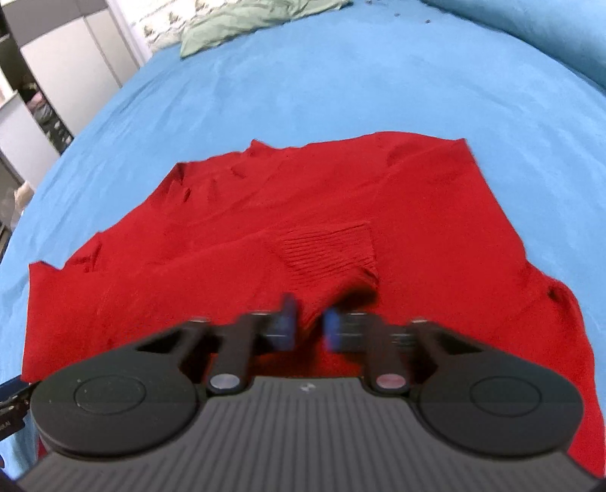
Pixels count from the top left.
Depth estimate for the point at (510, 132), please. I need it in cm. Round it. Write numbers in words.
Twenty-two centimetres

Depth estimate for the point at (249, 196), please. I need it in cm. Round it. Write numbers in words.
Twenty-one centimetres

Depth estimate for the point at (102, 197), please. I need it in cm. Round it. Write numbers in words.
Thirty-three centimetres

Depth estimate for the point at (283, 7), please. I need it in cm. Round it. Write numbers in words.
Seventy centimetres

